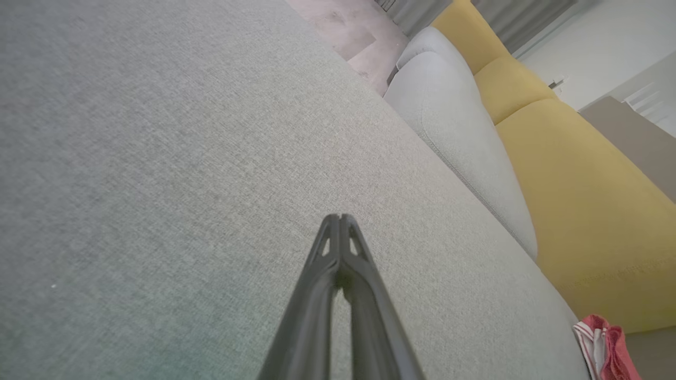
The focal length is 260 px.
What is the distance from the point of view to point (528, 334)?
11.30 inches

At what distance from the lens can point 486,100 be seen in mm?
1781

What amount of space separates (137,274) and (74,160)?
59 mm

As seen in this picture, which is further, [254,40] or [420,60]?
[420,60]

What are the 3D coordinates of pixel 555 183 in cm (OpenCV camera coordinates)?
(78.0, -6.4, 89.8)

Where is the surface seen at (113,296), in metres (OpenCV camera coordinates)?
(-0.091, 0.039, 0.102)

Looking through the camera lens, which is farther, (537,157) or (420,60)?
(420,60)

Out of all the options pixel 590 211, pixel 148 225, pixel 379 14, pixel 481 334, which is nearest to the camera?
pixel 148 225

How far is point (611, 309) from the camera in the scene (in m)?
0.66

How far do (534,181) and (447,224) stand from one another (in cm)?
95.3

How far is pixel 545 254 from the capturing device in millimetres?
756

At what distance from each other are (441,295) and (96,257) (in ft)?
0.76

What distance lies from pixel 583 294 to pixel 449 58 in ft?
4.58

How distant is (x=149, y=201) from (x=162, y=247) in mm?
24

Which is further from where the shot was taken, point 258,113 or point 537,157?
point 537,157

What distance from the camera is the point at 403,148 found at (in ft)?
1.06

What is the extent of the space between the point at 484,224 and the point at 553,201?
71.2cm

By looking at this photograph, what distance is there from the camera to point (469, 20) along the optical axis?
7.109 feet

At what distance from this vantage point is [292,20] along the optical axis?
0.32 meters

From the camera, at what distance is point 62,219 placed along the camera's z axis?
10.1cm

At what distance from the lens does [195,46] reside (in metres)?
0.18

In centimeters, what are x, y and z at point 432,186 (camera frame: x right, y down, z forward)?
(11.6, -1.8, 31.4)

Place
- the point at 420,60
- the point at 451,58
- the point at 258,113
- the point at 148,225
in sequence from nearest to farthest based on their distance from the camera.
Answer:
the point at 148,225 → the point at 258,113 → the point at 420,60 → the point at 451,58
